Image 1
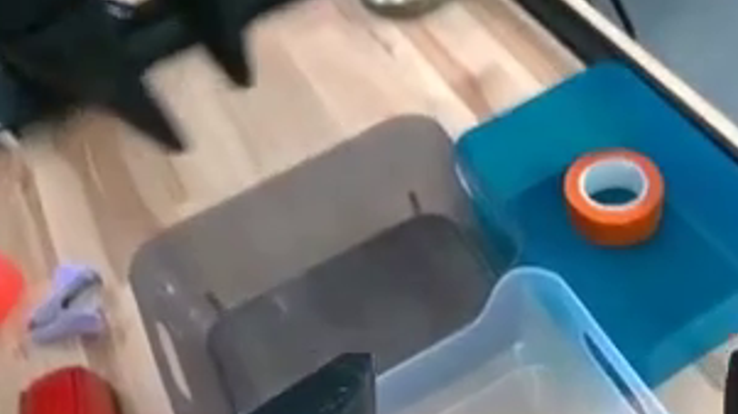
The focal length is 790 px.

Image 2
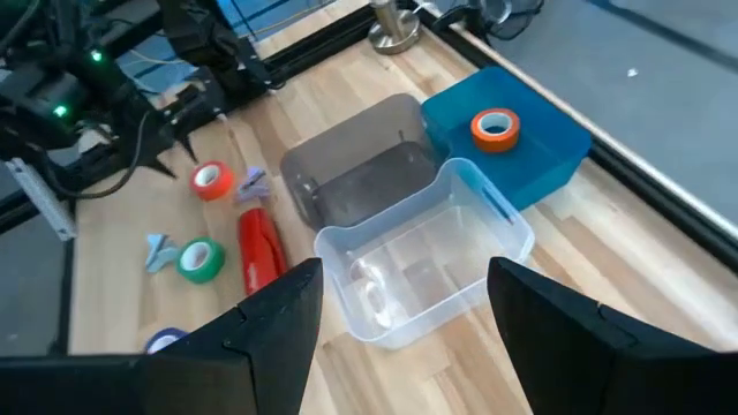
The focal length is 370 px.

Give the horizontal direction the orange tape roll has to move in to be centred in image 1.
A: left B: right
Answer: A
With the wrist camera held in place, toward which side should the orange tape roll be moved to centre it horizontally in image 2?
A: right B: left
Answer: B
